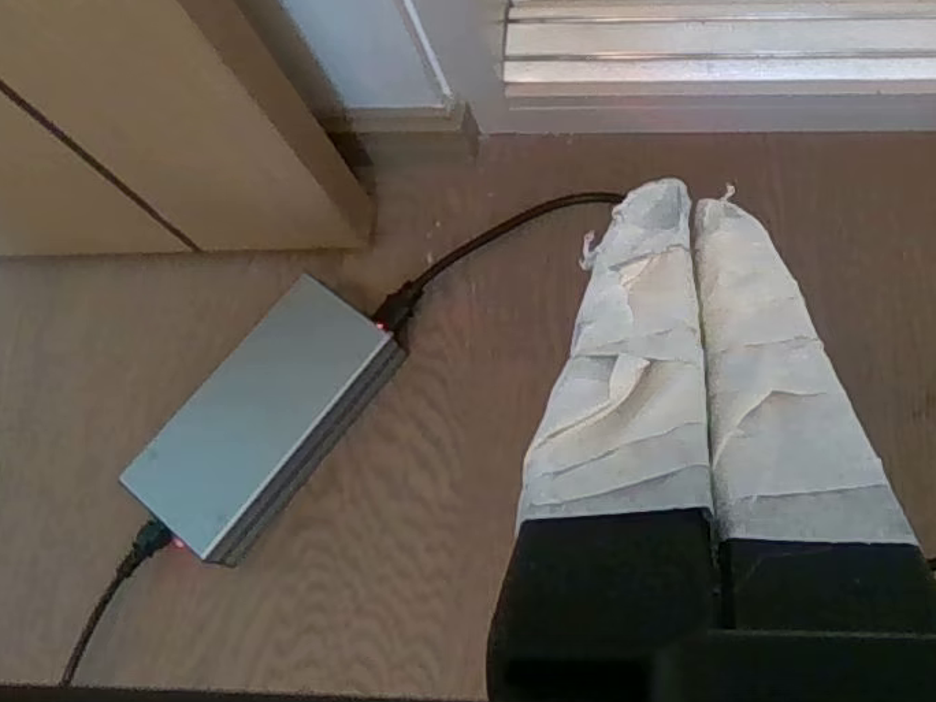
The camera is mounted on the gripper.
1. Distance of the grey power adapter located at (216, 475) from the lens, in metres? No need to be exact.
The camera is separated from the grey power adapter located at (216, 475) by 0.66 m.
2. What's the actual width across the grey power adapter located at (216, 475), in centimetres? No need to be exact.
The real width of the grey power adapter located at (216, 475) is roughly 11 cm.
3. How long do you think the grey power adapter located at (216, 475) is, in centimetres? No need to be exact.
The maximum extent of the grey power adapter located at (216, 475) is roughly 20 cm.
